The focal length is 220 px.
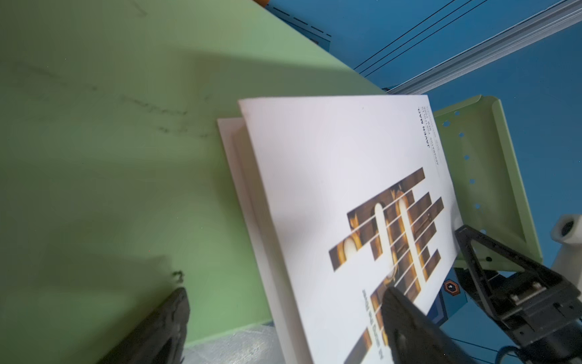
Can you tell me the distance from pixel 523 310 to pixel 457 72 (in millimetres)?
659

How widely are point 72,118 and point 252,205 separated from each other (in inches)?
3.31

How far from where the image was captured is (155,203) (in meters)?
0.100

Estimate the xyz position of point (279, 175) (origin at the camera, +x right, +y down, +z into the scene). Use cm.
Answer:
(-0.6, -0.3, 11.0)

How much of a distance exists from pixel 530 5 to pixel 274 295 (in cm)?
76.3

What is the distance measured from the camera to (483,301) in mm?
229

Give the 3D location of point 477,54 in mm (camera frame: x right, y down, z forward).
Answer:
(505, -324, 605)

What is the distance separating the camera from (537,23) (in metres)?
0.522

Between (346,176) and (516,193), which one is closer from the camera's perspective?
(346,176)

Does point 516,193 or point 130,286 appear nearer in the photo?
point 130,286

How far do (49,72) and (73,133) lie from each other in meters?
0.023

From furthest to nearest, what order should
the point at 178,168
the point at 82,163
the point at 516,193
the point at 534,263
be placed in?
the point at 516,193 > the point at 534,263 > the point at 178,168 > the point at 82,163

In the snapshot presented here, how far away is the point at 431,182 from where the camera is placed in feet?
0.786

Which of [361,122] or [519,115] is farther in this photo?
[519,115]

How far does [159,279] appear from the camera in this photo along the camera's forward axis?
9.7 centimetres

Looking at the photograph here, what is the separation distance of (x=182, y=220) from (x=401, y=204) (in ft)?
0.537

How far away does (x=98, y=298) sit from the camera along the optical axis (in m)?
0.084

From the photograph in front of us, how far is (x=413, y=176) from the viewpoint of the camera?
8.27 inches

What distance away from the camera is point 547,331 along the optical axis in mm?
212

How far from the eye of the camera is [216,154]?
0.397ft

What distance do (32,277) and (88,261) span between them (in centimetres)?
1.4

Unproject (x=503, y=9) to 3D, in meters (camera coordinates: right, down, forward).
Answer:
(0.458, -0.347, 0.479)

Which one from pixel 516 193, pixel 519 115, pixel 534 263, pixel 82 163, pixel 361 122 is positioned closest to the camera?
pixel 82 163
